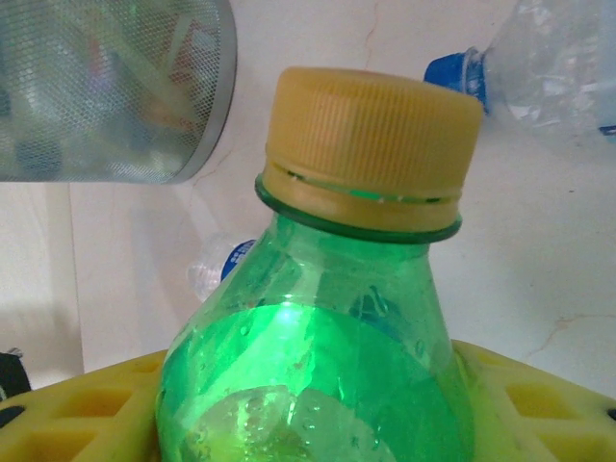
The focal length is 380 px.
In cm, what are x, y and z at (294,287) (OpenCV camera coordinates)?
(-0.2, 0.9, 6.1)

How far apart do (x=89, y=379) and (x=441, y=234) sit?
2.75 inches

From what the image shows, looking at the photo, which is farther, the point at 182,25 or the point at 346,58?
the point at 182,25

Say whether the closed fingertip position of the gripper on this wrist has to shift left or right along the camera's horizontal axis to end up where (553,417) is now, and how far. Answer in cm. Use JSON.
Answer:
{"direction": "right", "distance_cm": 4.0}

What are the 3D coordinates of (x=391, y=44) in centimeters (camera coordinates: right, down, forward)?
(5.1, -11.2, 22.6)

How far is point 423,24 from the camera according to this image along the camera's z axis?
21.2 cm

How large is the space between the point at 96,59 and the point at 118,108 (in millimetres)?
35

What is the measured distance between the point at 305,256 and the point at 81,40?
256mm

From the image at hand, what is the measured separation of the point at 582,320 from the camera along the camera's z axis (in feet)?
0.54

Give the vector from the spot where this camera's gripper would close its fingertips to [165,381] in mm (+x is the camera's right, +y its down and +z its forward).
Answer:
(-26, -7, -29)

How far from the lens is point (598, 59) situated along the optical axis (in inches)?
4.56

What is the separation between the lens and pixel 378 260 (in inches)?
2.38

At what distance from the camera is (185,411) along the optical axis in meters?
0.06

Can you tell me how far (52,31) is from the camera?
223 mm

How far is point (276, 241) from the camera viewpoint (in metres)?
0.07

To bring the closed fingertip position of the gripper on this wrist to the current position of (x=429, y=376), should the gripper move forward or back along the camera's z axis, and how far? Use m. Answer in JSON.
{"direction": "back", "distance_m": 0.033}

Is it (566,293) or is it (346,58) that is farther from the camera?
(346,58)

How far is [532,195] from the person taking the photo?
0.580 ft

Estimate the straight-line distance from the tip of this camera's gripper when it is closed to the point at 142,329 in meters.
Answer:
0.43

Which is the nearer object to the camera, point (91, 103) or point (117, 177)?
point (91, 103)

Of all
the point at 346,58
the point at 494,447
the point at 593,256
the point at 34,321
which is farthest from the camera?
the point at 34,321

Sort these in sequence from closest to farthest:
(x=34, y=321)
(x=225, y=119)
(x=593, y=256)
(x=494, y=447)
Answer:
(x=494, y=447), (x=593, y=256), (x=225, y=119), (x=34, y=321)

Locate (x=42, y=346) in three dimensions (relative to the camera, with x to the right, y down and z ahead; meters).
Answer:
(-0.453, 0.199, 0.644)

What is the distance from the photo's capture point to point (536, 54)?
13.0cm

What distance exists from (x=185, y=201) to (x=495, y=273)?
30.5 centimetres

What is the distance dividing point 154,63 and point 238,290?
10.50 inches

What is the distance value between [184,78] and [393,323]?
293mm
